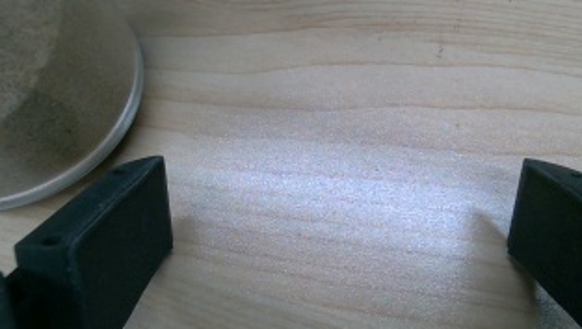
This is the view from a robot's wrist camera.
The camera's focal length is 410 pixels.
[request] Depth of the surface at (564, 13) from the viewer (cm)?
[reply] 16 cm
[request] Looking at this photo, would you say the surface at (263, 203) is nearer to the camera than the surface at (460, 19)?
[reply] yes
[request] Could you estimate how far the surface at (108, 158) is from the camera (cm)?
[reply] 13 cm
[request] Less than 9 cm from the camera: is that where the surface at (185, 23) is?
[reply] no
[request] Distance of the surface at (263, 203) relative to the surface at (423, 201) (cm)?
[reply] 5 cm
[request] Measure how far the surface at (460, 19) and the surface at (185, 23) are from each other. Answer in cm.
[reply] 11 cm
[request] What is the depth value of the surface at (423, 201) (cm)?
[reply] 13 cm
